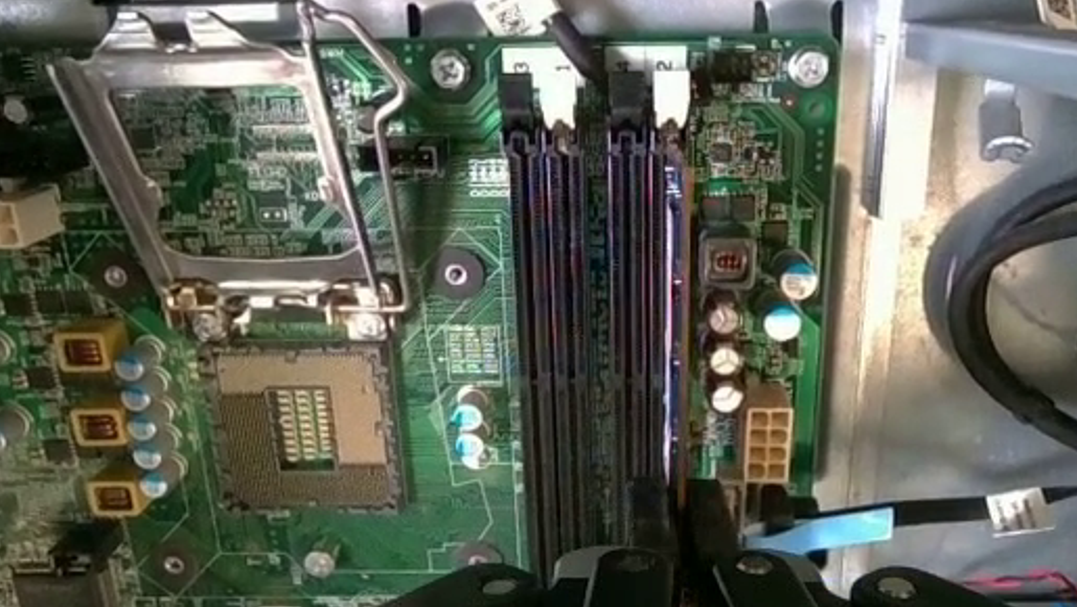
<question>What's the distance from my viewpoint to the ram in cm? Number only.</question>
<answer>16.7</answer>
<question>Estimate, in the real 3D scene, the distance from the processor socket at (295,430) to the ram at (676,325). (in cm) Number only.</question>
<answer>9.3</answer>
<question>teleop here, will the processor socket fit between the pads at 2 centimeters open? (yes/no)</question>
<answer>no</answer>
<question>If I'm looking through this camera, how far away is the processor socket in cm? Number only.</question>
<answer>19.0</answer>
